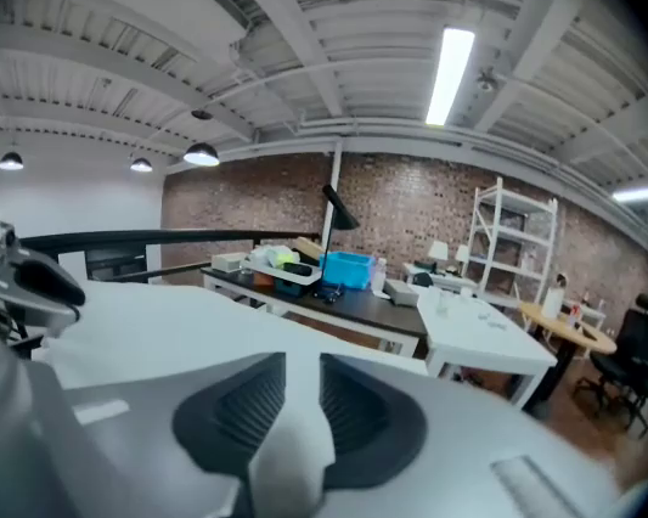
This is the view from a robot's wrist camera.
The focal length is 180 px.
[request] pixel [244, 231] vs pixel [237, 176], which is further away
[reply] pixel [237, 176]
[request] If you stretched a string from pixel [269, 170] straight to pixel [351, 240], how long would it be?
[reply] 2.05 metres
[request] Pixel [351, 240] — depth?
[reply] 2.88 metres
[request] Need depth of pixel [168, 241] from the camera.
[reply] 0.78 metres
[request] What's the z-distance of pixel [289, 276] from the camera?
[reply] 0.77 metres
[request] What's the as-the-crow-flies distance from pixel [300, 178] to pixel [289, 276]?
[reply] 2.74 metres
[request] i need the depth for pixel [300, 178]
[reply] 3.05 metres
